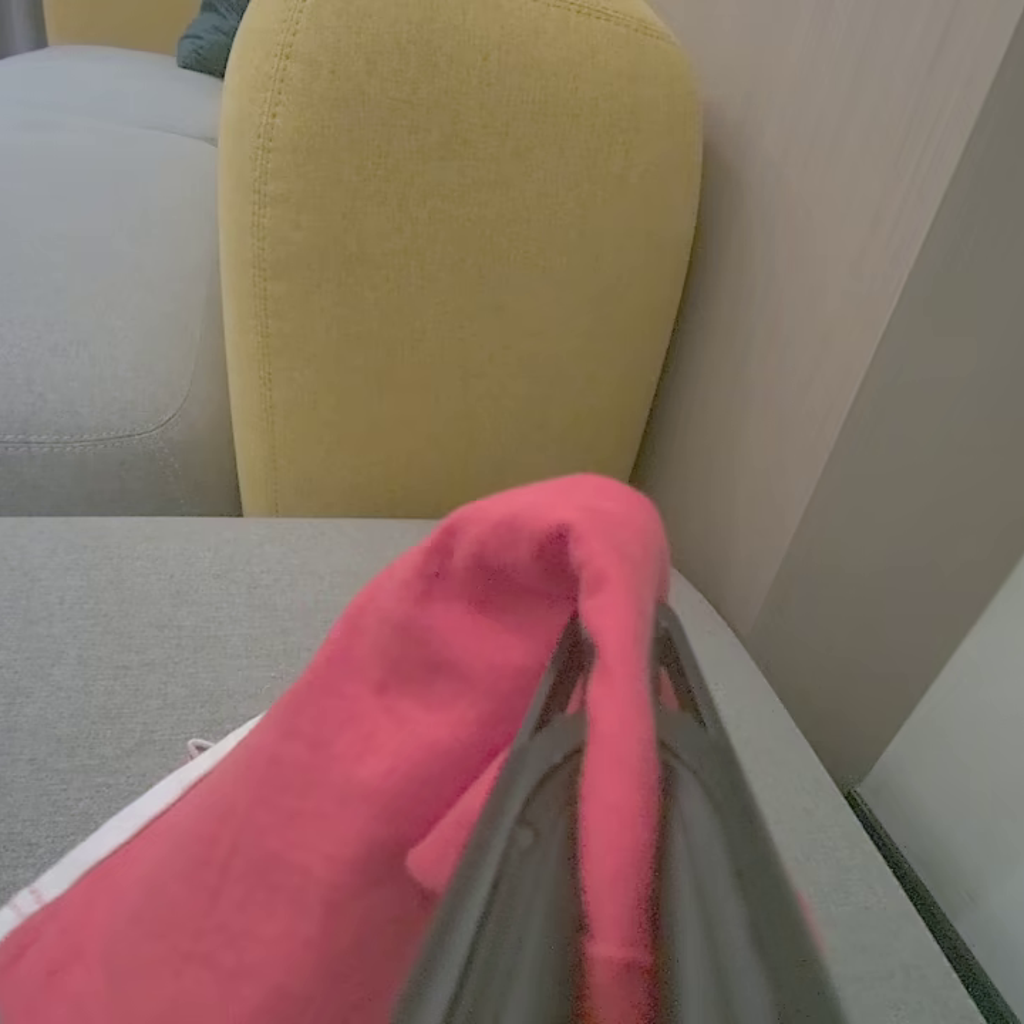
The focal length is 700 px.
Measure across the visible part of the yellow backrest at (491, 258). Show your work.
Physical span ≈ 30.2 cm
Edge pixels: (222, 258), (687, 258)
Apparent span = 687 - 222 = 465 px
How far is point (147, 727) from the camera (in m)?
0.267
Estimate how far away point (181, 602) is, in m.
0.328
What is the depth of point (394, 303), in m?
0.437
